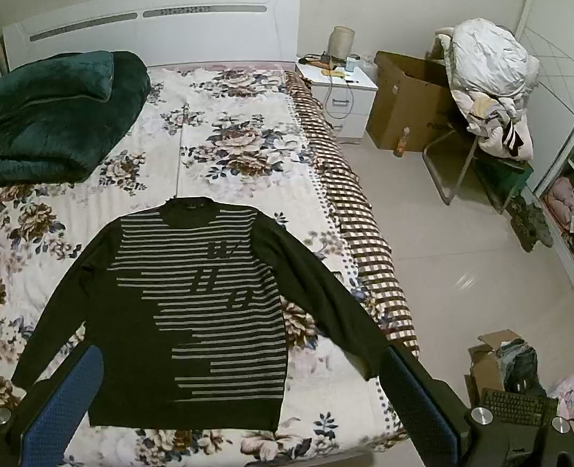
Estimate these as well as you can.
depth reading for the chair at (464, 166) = 1637 millimeters
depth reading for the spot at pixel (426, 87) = 1701 millimeters
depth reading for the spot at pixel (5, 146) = 826 millimeters
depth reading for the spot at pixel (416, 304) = 1400 millimeters
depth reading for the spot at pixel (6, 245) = 716 millimeters
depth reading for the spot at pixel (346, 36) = 1714 millimeters
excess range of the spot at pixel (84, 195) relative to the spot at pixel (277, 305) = 142 millimeters
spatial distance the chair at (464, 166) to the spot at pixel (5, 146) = 2154 millimeters
